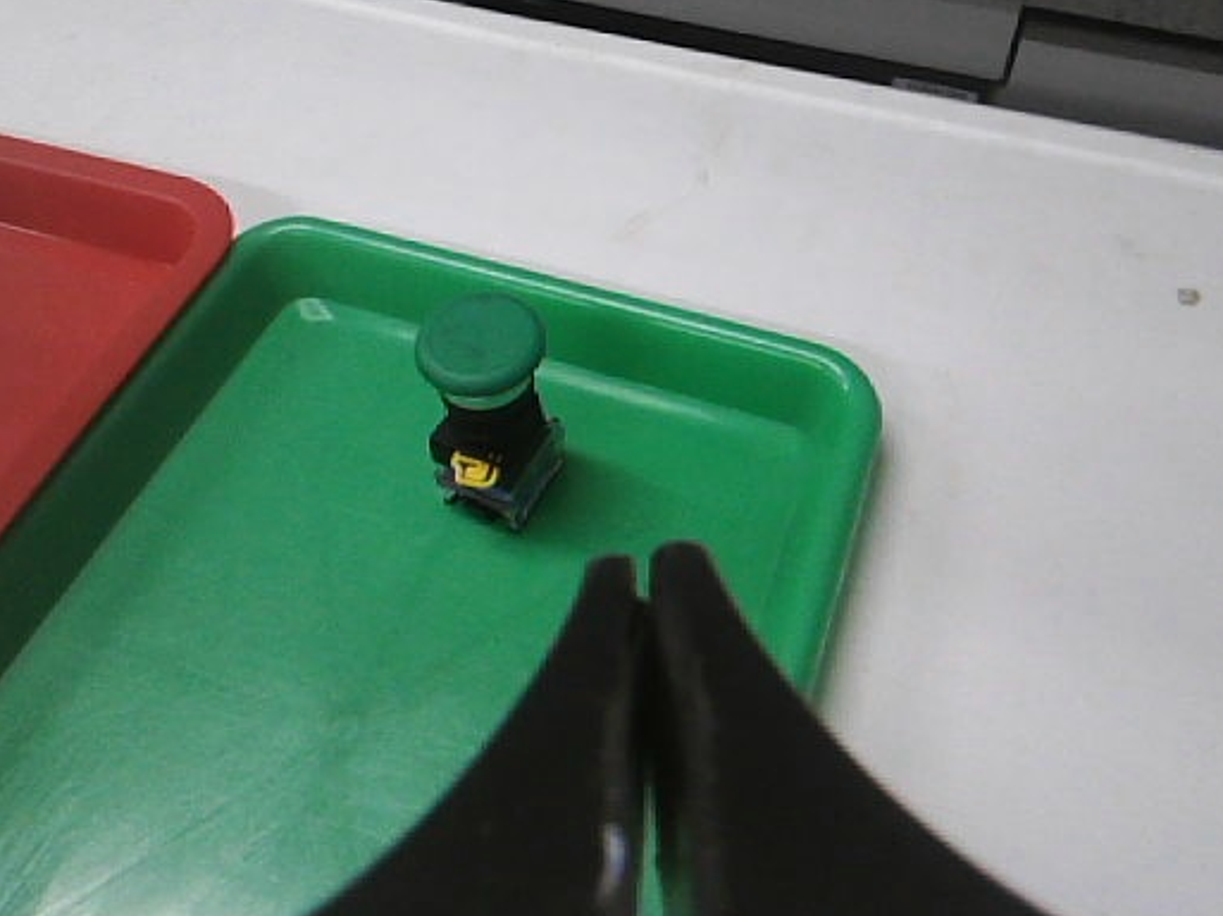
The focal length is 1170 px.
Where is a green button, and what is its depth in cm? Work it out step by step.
Pixel: (482, 342)
Edges: (416, 345), (544, 345)
Span in the image = 544 − 416 = 128 px
Actual span ≈ 3.7 cm
Distance = focal length × actual span / span in the image = 1170 × 3.7 / 128 = 33.8 cm
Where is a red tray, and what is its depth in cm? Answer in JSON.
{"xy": [48, 263], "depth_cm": 46.7}
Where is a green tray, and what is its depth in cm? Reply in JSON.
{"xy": [292, 640], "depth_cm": 36.2}
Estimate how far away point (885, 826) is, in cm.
6.8
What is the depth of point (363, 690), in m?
0.351
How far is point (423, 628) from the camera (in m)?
0.366
